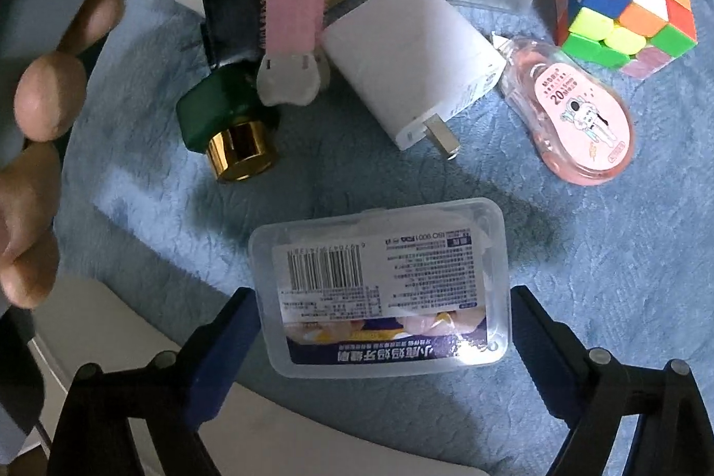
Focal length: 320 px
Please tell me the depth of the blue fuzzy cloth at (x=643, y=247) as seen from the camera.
111 mm, roughly.

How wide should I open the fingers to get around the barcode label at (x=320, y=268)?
That'd be about 14 mm.

